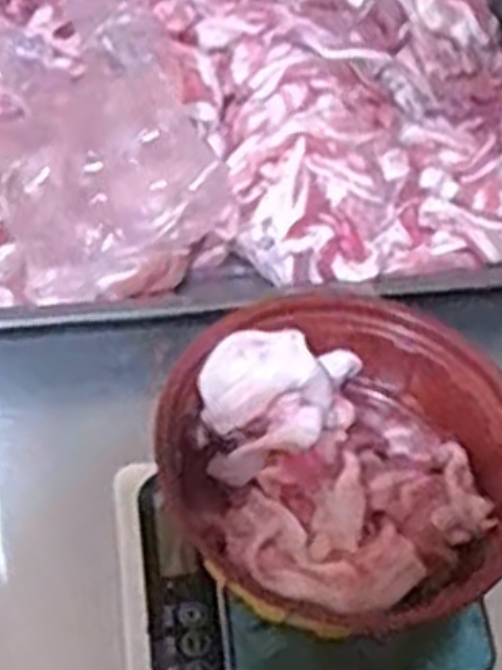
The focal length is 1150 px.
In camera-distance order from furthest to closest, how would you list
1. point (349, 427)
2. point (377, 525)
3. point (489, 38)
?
point (489, 38) → point (349, 427) → point (377, 525)

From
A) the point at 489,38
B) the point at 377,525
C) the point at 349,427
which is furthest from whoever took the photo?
the point at 489,38

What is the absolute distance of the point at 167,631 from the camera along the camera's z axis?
1.760ft

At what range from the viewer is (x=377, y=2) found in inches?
27.80

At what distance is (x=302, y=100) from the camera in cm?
64.7

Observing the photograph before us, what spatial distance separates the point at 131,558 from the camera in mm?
561

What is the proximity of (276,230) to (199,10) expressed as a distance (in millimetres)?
149

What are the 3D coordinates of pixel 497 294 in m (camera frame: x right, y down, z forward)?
(0.148, -0.024, 0.706)

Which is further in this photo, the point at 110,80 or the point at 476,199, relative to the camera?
the point at 476,199

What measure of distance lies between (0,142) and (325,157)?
18.0 cm

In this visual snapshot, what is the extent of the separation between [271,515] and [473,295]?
24.5 centimetres

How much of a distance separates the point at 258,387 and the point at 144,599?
4.55 inches

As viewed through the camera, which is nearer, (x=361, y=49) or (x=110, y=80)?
(x=110, y=80)

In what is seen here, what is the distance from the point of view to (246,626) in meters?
0.53

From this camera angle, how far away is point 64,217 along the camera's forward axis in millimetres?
607

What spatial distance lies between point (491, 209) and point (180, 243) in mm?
182

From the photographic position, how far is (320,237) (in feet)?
2.05

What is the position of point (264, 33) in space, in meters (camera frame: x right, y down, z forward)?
(0.007, -0.174, 0.681)

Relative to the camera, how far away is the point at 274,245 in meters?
0.64

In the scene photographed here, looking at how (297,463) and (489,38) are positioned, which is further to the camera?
(489,38)

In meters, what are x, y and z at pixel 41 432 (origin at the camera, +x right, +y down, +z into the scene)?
(-0.117, 0.055, 0.636)

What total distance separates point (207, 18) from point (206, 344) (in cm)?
22.9

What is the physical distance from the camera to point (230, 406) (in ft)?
1.79
